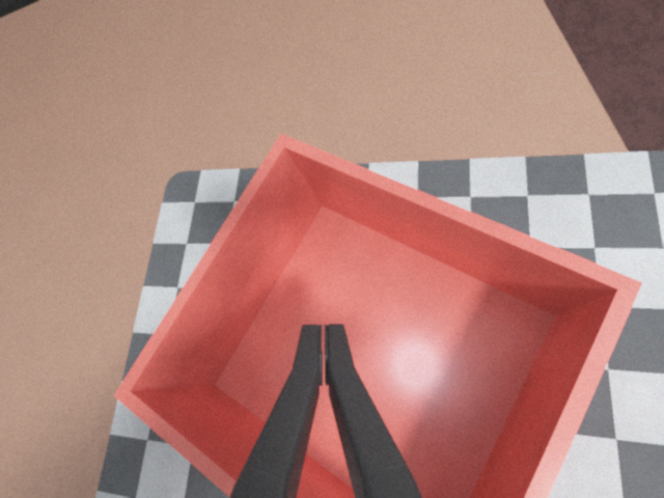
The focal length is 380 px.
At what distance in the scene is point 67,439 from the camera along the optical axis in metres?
0.290

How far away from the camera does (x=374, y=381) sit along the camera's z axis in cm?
24.8

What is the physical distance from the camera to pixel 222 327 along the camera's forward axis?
0.806 feet

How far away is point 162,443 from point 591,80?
1.502 metres

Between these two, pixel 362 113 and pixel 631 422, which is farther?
pixel 362 113

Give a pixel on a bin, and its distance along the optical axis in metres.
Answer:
[418, 315], 0.254 metres

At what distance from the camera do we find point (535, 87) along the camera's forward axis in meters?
0.285

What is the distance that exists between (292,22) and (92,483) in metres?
0.414

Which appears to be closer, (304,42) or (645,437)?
(645,437)

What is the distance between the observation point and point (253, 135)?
334 mm

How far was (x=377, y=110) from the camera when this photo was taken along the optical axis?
312 mm

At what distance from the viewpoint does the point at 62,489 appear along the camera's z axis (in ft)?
0.917

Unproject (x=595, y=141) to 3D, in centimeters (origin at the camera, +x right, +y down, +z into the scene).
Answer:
(18.0, -7.4, 26.4)

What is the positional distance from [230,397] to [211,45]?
1.075 feet

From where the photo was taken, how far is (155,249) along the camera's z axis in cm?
32.2

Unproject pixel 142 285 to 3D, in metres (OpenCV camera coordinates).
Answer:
(-0.155, 0.030, 0.315)

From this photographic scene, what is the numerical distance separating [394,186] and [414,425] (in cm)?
14.7

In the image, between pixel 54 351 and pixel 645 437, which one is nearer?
pixel 645 437
